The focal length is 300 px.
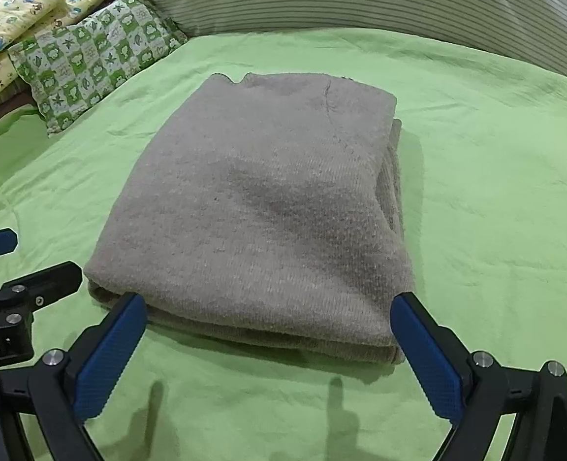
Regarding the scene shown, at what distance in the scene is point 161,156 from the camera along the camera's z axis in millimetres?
218

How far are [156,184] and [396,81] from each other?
0.324 m

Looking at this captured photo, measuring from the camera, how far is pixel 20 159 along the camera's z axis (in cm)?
36.1

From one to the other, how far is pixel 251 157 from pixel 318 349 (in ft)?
0.424

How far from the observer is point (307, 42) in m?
0.432

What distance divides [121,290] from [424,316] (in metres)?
0.181

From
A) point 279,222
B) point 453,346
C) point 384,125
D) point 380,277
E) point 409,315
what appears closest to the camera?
point 453,346

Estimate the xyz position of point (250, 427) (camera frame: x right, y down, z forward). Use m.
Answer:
(-0.018, 0.117, 0.152)

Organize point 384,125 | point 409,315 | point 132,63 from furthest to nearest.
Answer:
1. point 132,63
2. point 384,125
3. point 409,315

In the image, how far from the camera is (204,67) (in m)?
0.456

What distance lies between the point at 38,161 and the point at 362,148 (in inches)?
18.30

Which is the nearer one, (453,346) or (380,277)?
(453,346)

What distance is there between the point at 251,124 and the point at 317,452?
23.9 cm

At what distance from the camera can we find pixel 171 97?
0.421 metres

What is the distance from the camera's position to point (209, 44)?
19.21 inches

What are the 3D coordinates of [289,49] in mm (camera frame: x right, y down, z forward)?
(12, -291, 431)

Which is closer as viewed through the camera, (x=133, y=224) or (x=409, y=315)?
(x=409, y=315)

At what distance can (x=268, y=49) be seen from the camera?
0.440m

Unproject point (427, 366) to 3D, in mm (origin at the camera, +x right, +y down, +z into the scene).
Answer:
(48, 45, 85)

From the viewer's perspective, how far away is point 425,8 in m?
0.350

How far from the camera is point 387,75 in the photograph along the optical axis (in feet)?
1.169

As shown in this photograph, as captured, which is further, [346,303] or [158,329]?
[158,329]

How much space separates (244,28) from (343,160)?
459mm
